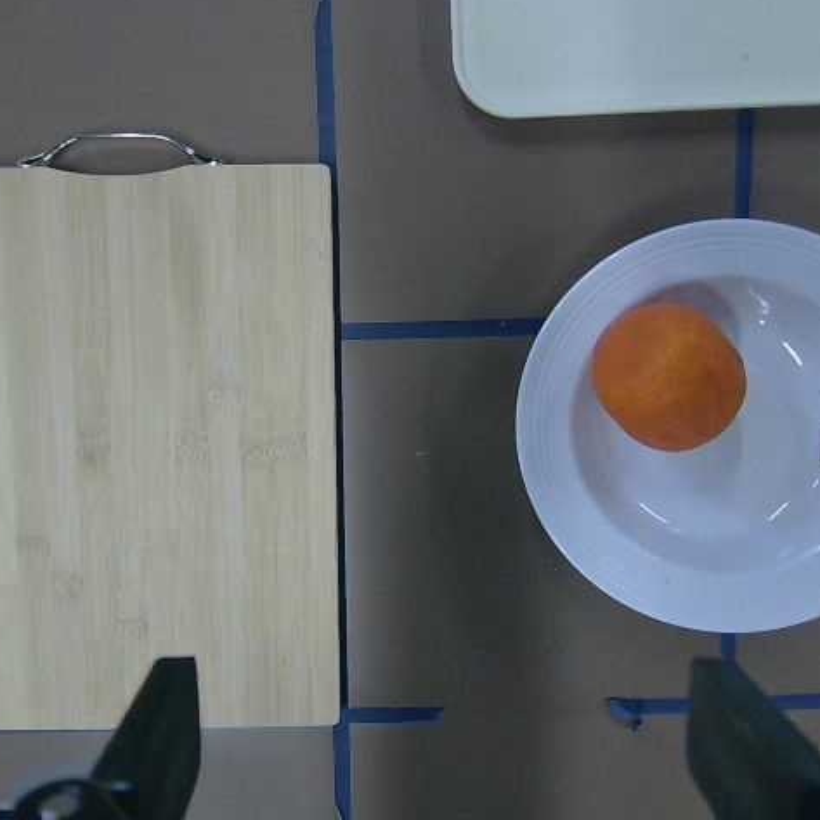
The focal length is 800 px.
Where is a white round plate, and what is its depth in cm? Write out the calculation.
Location: (735, 534)
Edge pixels: (715, 221), (715, 630)
Span in the image = 630 - 221 = 409 px
Actual span ~ 23.6 cm
Depth = focal length * actual span / span in the image = 800 * 23.6 / 409 = 46.2 cm
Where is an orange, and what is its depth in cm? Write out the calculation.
Location: (666, 368)
Edge pixels: (614, 322), (723, 431)
Span in the image = sqrt((723 - 614)**2 + (431 - 322)**2) = 154 px
Actual span ~ 8.3 cm
Depth = focal length * actual span / span in the image = 800 * 8.3 / 154 = 43.1 cm
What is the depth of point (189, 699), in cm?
14.3
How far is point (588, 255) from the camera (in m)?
0.476
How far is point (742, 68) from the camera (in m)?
0.459
